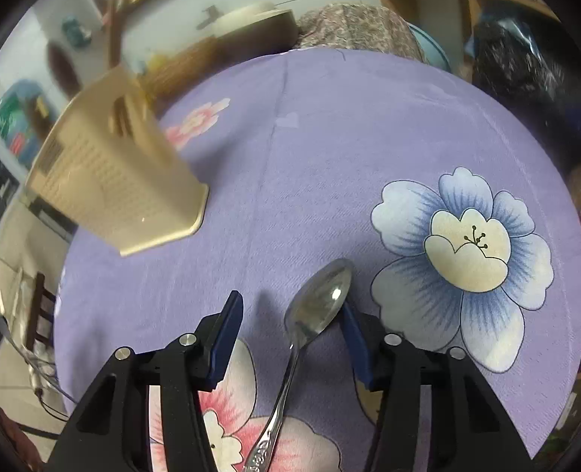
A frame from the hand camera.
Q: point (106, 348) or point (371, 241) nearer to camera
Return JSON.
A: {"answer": "point (371, 241)"}
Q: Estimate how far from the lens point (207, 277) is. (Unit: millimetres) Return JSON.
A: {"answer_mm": 167}
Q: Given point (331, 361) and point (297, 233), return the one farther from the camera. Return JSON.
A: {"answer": "point (297, 233)"}
